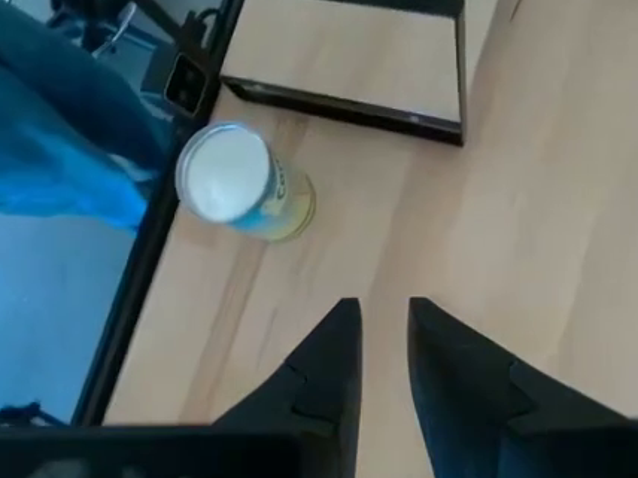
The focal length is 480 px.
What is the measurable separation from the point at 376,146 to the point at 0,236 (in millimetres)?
1483

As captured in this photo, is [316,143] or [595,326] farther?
[316,143]

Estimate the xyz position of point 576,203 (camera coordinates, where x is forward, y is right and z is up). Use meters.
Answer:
(0.338, 0.185, 0.026)

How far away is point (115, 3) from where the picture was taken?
4.555ft

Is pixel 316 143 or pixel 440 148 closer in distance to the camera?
pixel 440 148

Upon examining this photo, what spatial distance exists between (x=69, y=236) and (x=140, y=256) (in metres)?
1.105

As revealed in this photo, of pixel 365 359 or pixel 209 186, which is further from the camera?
pixel 365 359

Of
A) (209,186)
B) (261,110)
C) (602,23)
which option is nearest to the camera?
(209,186)

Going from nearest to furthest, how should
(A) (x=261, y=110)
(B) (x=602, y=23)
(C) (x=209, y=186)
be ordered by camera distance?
(C) (x=209, y=186), (B) (x=602, y=23), (A) (x=261, y=110)

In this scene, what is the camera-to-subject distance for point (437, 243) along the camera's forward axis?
1.198 feet

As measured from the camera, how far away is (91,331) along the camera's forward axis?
4.361ft

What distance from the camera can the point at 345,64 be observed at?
36.1cm

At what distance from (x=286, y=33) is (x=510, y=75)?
6.97 inches

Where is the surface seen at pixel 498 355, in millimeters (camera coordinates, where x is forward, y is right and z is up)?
(75, 28, -18)

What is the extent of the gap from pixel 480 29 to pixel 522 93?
2.46 inches

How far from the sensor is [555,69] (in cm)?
35.6

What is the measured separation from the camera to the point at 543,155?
13.80 inches

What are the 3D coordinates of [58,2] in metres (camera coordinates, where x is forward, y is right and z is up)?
(1.443, -0.759, 0.694)

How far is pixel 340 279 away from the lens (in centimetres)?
38.5

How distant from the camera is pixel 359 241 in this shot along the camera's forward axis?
385 millimetres

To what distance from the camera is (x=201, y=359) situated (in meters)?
0.414

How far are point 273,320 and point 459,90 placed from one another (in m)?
0.228

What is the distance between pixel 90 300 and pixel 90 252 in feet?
0.431
